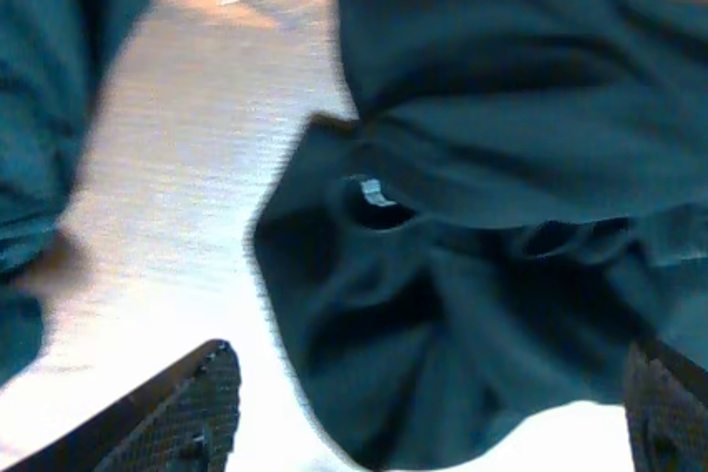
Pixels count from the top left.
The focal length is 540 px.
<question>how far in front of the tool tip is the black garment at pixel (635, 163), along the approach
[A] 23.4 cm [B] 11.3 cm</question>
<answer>[B] 11.3 cm</answer>
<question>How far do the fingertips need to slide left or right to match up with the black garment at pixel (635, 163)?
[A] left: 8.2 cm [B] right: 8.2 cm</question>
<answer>[B] right: 8.2 cm</answer>
